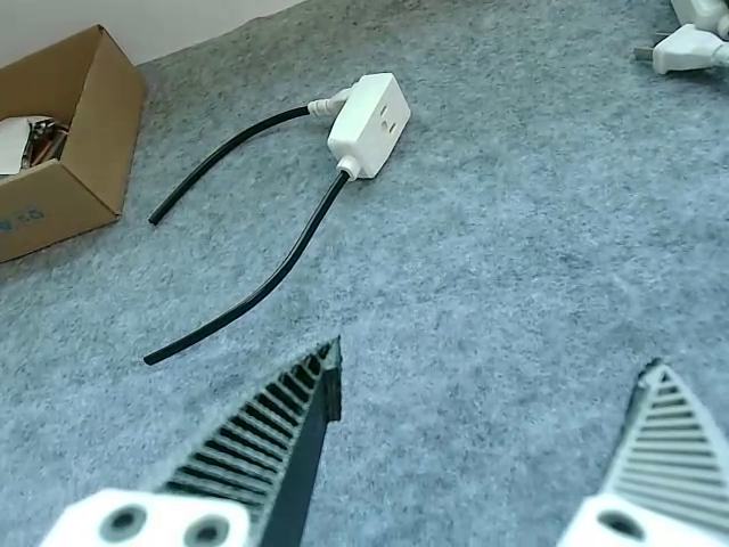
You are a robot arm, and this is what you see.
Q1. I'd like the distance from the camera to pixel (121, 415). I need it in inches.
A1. That's 10.5in.

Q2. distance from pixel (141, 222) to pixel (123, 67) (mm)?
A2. That's roughly 189mm.

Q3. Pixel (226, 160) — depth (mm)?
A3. The camera is 382mm from pixel (226, 160).

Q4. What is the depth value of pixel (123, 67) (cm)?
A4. 46.5cm, roughly.

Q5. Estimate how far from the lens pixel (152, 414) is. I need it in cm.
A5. Around 25.9cm.

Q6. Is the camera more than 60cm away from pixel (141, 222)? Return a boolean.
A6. False

